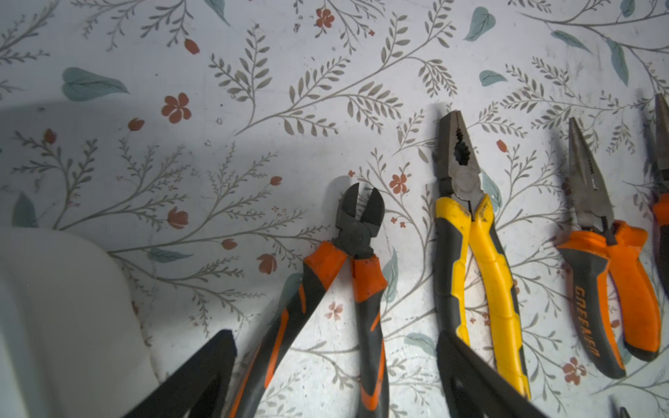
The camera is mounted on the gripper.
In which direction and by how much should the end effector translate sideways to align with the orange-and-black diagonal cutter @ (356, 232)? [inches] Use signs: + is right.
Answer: 0.5
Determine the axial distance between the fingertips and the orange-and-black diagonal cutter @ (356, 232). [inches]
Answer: 2.1
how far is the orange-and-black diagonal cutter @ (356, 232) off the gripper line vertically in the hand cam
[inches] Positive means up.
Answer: 0.6
